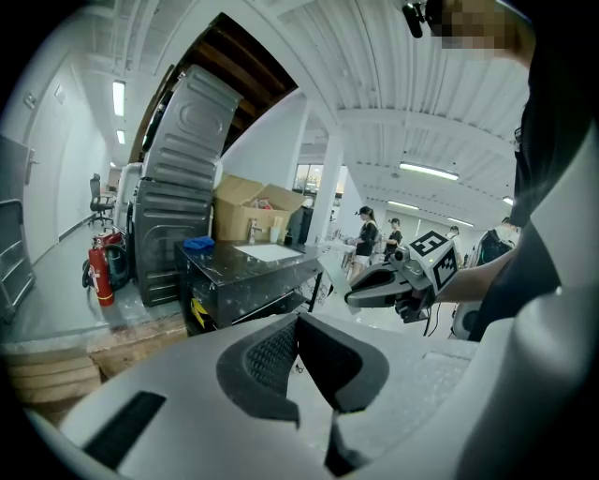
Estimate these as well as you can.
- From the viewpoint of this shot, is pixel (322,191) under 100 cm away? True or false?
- false
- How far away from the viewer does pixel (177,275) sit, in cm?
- 82.6 cm, roughly.
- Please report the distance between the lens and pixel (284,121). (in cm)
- Approximately 156.0 cm.
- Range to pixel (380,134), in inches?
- It's roughly 78.3 in from the lens.
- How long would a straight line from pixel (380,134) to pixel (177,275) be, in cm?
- That's roughly 340.5 cm.
